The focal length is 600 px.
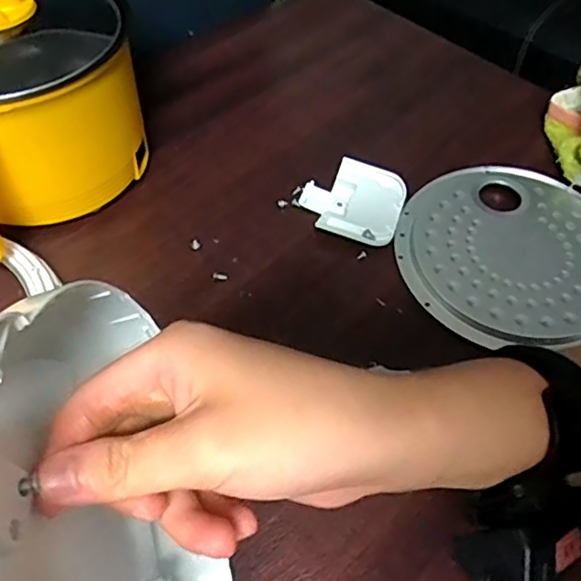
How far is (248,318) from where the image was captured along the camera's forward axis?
433 mm

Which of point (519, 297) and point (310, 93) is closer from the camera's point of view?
point (519, 297)

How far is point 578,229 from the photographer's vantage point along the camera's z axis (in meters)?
0.467

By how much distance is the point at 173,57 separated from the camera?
618 mm

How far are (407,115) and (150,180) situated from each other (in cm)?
26.7

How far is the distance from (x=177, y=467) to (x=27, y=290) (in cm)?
28.3

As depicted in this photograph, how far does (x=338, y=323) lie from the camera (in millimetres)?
430

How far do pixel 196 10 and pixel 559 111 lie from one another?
0.392 m

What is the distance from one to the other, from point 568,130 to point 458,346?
0.840 ft

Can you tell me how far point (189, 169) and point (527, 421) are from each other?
0.373 m

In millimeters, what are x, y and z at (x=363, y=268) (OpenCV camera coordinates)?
(55, -17, 452)

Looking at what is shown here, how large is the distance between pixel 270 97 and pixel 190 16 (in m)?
0.153

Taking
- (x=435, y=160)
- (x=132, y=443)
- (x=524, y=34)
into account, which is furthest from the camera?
(x=524, y=34)

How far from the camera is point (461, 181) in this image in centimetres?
50.2

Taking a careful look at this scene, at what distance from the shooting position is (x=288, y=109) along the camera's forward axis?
1.889 ft

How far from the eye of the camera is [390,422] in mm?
200

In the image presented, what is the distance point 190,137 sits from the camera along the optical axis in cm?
54.9

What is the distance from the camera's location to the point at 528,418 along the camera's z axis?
0.757 feet

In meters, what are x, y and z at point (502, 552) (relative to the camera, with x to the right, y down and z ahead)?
(0.083, 0.102, 0.238)

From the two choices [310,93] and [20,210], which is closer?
[20,210]

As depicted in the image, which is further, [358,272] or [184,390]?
[358,272]

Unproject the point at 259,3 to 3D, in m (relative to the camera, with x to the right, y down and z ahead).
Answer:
(-0.036, -0.334, 0.690)

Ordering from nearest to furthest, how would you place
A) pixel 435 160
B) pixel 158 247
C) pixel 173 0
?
pixel 158 247 → pixel 435 160 → pixel 173 0
